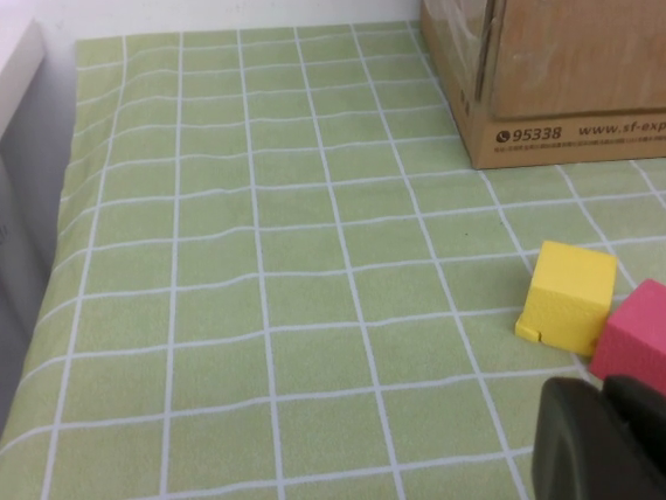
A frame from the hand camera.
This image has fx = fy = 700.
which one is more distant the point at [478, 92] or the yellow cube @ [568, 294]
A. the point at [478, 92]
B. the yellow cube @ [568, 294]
A

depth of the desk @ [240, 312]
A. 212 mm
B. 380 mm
B

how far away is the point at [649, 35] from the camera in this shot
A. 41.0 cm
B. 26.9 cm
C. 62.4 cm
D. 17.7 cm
A

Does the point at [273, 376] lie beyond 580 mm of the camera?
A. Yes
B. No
B

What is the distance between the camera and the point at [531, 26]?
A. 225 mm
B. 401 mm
B

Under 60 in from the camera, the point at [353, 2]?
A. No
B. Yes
B

